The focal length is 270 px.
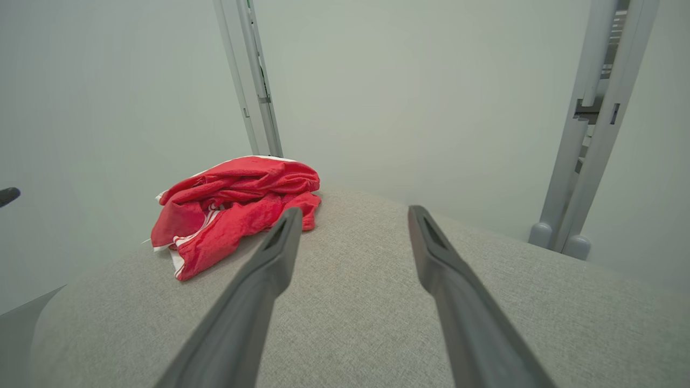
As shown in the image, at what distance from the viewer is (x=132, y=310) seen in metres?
0.30

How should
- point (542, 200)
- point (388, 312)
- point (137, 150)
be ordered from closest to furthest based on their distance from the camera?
point (388, 312) → point (542, 200) → point (137, 150)

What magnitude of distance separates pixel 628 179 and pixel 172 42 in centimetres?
118.3

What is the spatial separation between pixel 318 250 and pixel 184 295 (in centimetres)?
16.5

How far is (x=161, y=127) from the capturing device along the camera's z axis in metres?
0.92

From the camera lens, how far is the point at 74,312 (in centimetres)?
31.5

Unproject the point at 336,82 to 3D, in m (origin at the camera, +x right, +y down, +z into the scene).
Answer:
(-0.030, -0.349, 0.836)

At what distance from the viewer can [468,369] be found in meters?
0.06

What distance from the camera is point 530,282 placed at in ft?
0.90

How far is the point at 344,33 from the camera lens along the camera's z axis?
0.75m

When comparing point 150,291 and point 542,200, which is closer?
point 150,291

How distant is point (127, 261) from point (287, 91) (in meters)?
0.80

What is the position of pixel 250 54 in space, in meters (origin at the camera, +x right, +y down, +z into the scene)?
(-0.366, -0.539, 1.018)

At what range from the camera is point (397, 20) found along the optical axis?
631 millimetres

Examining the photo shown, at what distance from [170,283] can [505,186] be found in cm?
65.4

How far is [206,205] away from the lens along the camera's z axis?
0.40 m

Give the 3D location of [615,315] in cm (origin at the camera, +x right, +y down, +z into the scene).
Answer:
(24.3, 11.0, 23.1)

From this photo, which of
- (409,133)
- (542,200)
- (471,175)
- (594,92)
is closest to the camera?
(594,92)

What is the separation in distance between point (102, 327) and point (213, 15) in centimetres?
101.2

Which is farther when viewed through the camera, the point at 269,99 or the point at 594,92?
the point at 269,99

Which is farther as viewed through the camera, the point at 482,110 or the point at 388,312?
the point at 482,110

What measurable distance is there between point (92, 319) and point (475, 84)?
0.74m

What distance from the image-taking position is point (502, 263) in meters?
0.30
